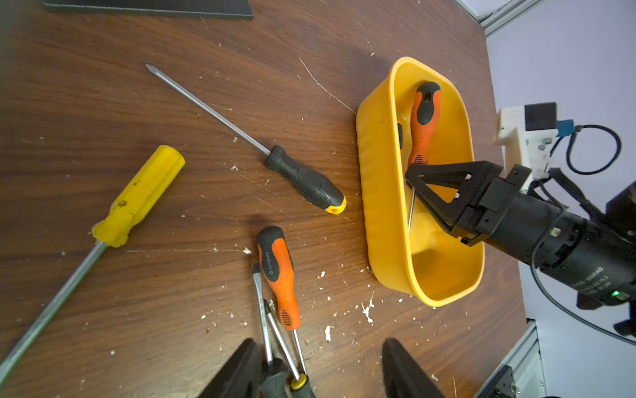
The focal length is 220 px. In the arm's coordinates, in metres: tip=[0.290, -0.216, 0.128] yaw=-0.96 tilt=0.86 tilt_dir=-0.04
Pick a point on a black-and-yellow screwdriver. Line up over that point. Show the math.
Black-and-yellow screwdriver: at (319, 191)
Going straight down, the gripper lands at: (242, 300)
Error right in the image ≈ 0.059 m
Error up in the image ≈ 0.089 m
Image right, in the arm's axes = (cos(yaw), sin(yaw)) = (cos(-0.96), sin(-0.96)) = (0.574, -0.819)
Image up, in the arm's axes = (-sin(yaw), cos(yaw)) = (0.819, 0.574)
Move = error right · image right + error up · image up = 0.059 · (0.574, -0.819) + 0.089 · (0.819, 0.574) = (0.107, 0.003) m
Goal = tip + move = (0.290, -0.216) + (0.107, 0.003) = (0.397, -0.213) m
Distance to move = √(0.107² + 0.003²) = 0.107 m
Lined up to begin with (within 0.02 m)? 0.107 ≥ 0.02, so no
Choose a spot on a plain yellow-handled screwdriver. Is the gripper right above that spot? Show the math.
Plain yellow-handled screwdriver: at (133, 203)
Going straight down, the gripper lands at: (242, 300)
Error right in the image ≈ -0.075 m
Error up in the image ≈ 0.064 m
Image right, in the arm's axes = (cos(yaw), sin(yaw)) = (cos(-0.96), sin(-0.96)) = (0.574, -0.819)
Image up, in the arm's axes = (-sin(yaw), cos(yaw)) = (0.819, 0.574)
Move = error right · image right + error up · image up = -0.075 · (0.574, -0.819) + 0.064 · (0.819, 0.574) = (0.009, 0.098) m
Goal = tip + move = (0.290, -0.216) + (0.009, 0.098) = (0.299, -0.118) m
Distance to move = √(0.009² + 0.098²) = 0.098 m
Lined up (within 0.02 m)? 0.098 ≥ 0.02, so no
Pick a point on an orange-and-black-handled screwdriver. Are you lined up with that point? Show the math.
Orange-and-black-handled screwdriver: at (427, 104)
Going straight down, the gripper lands at: (242, 300)
Error right in the image ≈ 0.178 m
Error up in the image ≈ 0.194 m
Image right, in the arm's axes = (cos(yaw), sin(yaw)) = (cos(-0.96), sin(-0.96)) = (0.574, -0.819)
Image up, in the arm's axes = (-sin(yaw), cos(yaw)) = (0.819, 0.574)
Move = error right · image right + error up · image up = 0.178 · (0.574, -0.819) + 0.194 · (0.819, 0.574) = (0.261, -0.034) m
Goal = tip + move = (0.290, -0.216) + (0.261, -0.034) = (0.551, -0.250) m
Distance to move = √(0.261² + (-0.034)²) = 0.263 m
Lined up (within 0.02 m)? 0.263 ≥ 0.02, so no
